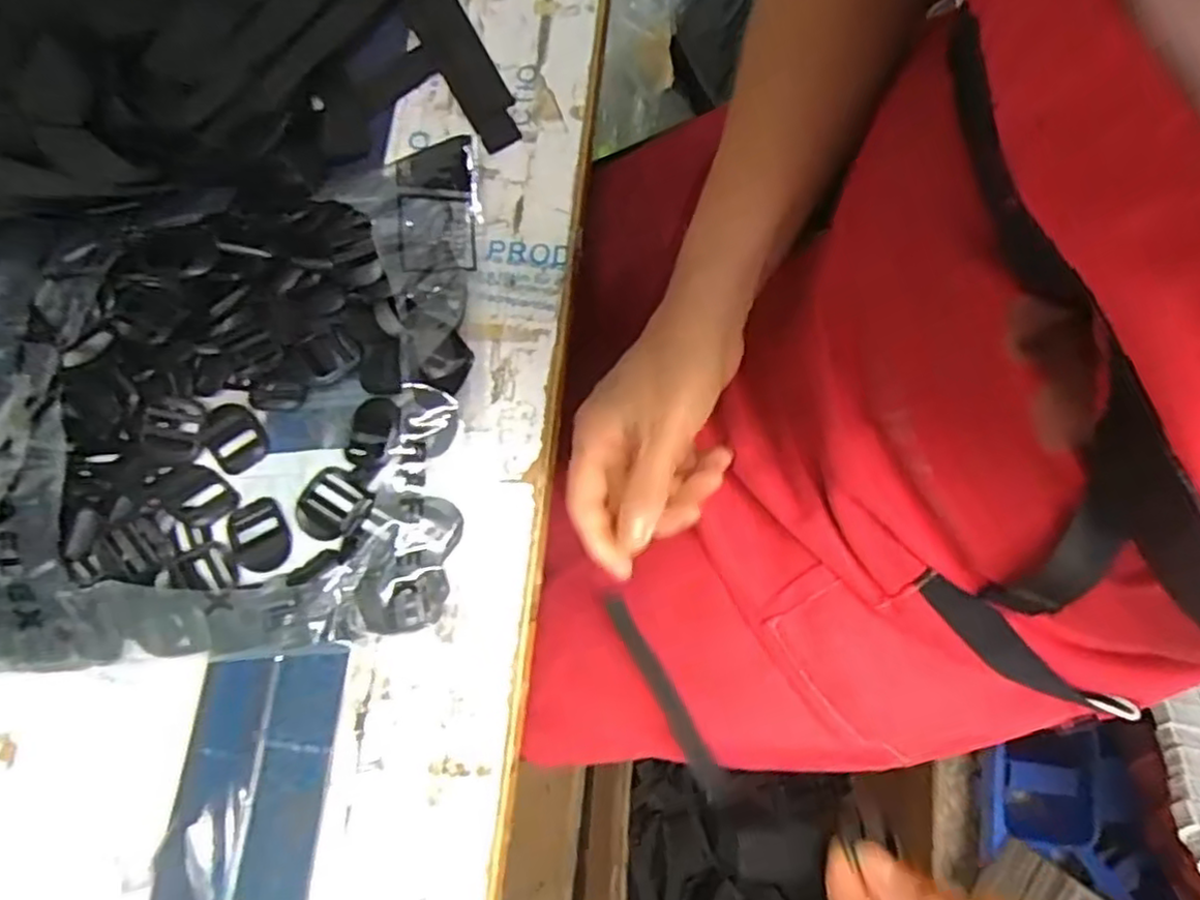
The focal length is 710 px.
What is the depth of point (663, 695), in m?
0.428
